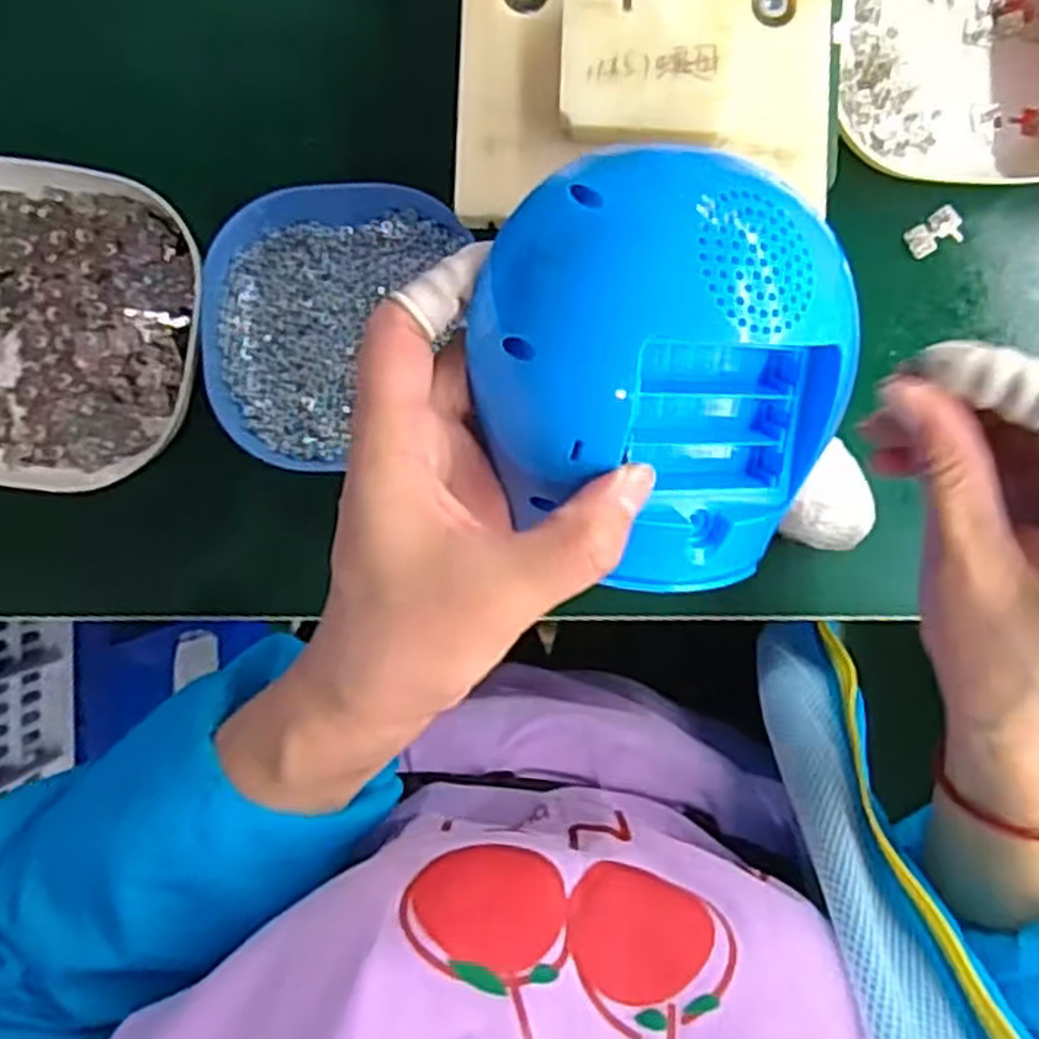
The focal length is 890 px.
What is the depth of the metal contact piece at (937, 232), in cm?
44.7
